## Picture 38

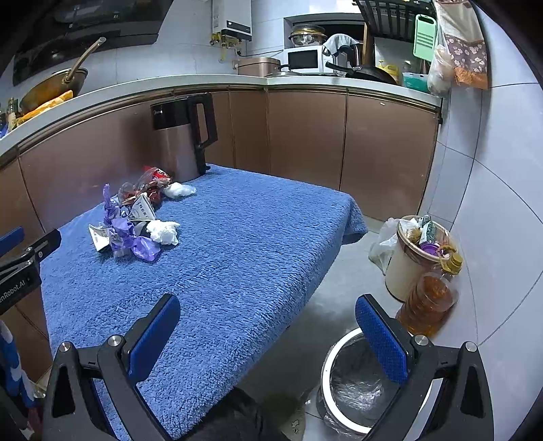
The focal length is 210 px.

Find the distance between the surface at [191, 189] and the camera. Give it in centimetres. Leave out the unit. 44.6
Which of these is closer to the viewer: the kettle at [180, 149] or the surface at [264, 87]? kettle at [180, 149]
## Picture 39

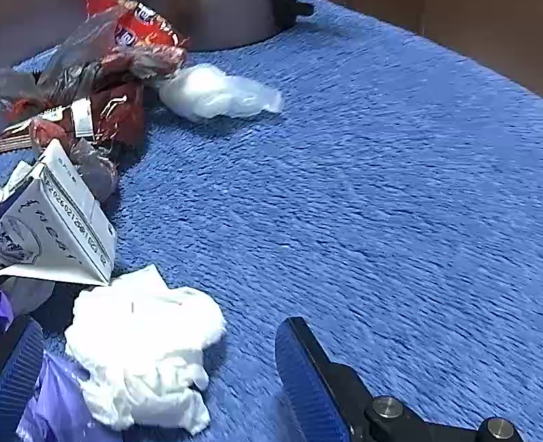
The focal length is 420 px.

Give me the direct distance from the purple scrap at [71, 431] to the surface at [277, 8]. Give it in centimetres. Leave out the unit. 34.1
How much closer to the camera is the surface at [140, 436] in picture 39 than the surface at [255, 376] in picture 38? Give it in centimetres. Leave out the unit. 38.6
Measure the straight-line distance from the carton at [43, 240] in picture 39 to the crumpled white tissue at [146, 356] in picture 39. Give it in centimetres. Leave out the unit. 6.0
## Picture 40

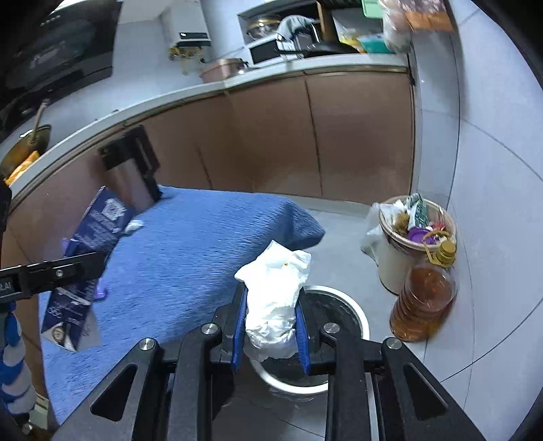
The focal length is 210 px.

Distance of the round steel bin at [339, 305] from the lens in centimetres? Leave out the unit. 43.6
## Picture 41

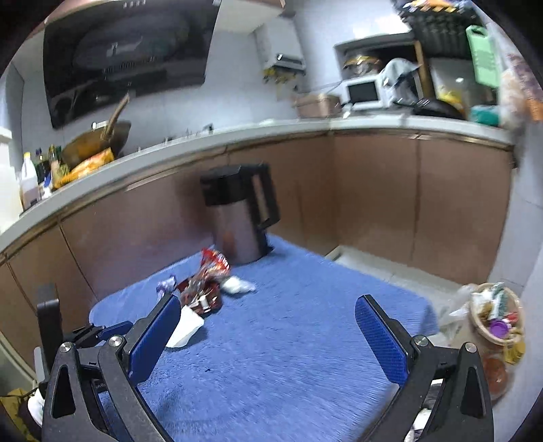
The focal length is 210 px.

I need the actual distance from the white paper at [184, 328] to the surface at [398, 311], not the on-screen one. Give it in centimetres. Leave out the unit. 37.8
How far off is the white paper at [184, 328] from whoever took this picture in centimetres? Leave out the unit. 33.0
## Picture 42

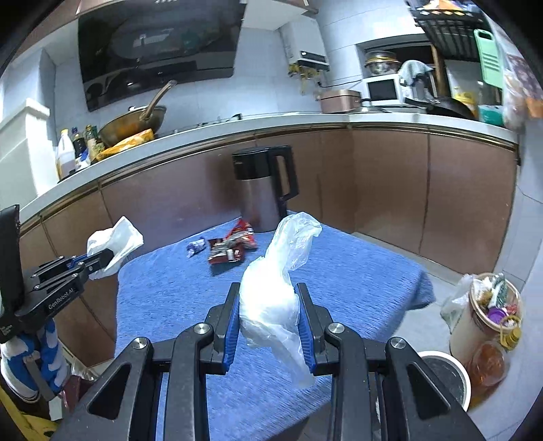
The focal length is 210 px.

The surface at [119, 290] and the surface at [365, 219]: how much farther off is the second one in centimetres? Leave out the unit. 68.8
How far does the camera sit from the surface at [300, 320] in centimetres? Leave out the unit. 9.6
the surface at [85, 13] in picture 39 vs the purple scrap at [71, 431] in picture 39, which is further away surface at [85, 13] in picture 39
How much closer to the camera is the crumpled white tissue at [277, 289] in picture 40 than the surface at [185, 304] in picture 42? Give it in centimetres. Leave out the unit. 27.7
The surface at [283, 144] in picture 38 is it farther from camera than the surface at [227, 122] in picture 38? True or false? True.
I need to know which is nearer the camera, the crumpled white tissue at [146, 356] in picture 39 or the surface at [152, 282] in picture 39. crumpled white tissue at [146, 356] in picture 39
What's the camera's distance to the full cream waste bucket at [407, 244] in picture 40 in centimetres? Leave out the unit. 46.7
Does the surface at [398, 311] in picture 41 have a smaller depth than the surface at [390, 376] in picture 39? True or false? False.
